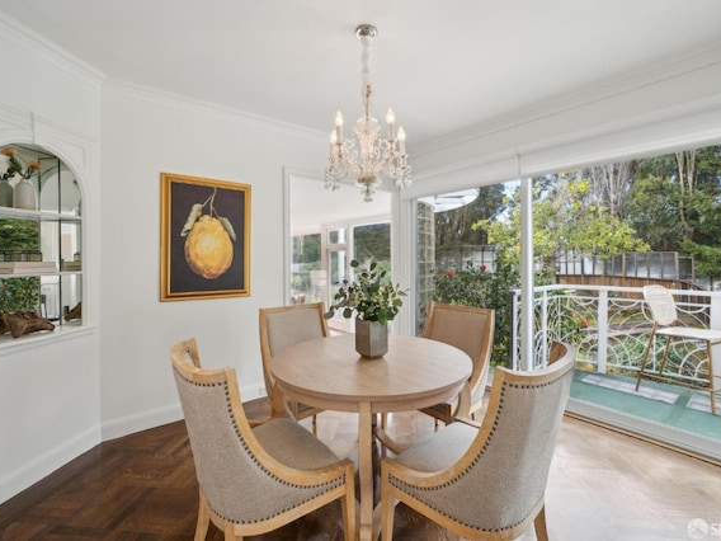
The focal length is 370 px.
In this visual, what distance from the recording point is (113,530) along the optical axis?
1.76 m

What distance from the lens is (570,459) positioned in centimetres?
236

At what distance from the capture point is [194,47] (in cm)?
221

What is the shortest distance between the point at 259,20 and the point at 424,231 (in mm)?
2896

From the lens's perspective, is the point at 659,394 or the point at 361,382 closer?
the point at 361,382

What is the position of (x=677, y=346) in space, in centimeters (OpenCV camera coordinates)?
(265, 63, 301)

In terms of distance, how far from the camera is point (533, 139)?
3050 millimetres

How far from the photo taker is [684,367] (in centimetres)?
299

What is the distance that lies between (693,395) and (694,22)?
2.81 metres

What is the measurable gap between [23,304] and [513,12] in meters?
3.24

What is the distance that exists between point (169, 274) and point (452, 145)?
2.90 metres

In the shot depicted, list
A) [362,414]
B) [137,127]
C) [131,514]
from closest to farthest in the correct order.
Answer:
1. [362,414]
2. [131,514]
3. [137,127]

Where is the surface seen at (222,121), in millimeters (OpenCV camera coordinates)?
(-1167, -1268, 3129)

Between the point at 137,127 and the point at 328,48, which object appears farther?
the point at 137,127

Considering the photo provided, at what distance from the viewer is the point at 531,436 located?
1115 mm

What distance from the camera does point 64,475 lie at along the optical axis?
7.29ft

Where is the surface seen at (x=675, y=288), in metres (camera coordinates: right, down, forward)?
(2.51, 0.15, 2.87)

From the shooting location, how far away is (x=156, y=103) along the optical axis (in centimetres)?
281

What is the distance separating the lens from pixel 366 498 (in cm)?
152

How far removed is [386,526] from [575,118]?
9.83 feet

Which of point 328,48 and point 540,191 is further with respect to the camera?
point 540,191

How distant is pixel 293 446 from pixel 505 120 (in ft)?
10.1

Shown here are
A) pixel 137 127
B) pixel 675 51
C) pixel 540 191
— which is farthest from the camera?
pixel 540 191
